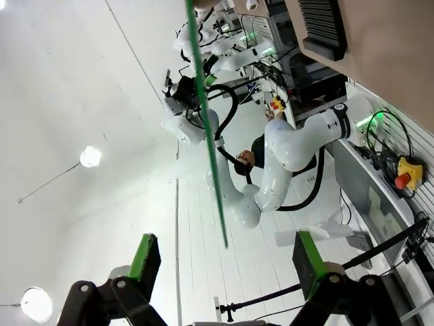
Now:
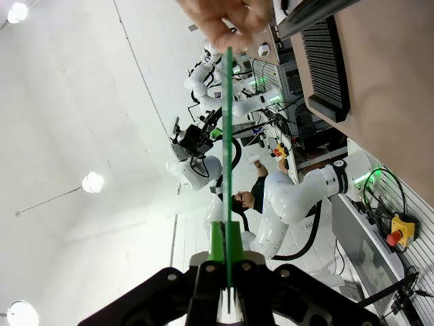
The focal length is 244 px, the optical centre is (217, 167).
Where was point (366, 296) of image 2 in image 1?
[375, 245]
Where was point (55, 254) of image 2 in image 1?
[61, 235]
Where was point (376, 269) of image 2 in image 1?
[384, 217]
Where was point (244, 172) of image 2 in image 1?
[241, 131]
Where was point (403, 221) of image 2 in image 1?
[410, 164]
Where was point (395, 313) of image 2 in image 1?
[406, 262]
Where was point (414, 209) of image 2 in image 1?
[421, 151]
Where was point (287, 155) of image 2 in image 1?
[284, 107]
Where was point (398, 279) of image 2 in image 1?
[408, 225]
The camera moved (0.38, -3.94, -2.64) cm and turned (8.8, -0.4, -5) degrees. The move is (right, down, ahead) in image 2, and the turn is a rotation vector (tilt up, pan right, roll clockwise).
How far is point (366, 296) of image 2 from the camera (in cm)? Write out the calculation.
In image 1: (375, 245)
Lens distortion: too large to triangulate
Depth by eye ≈ 93.6 cm
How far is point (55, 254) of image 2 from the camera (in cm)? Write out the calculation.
In image 1: (61, 235)
Lens distortion: too large to triangulate
Depth by eye ≈ 381.0 cm
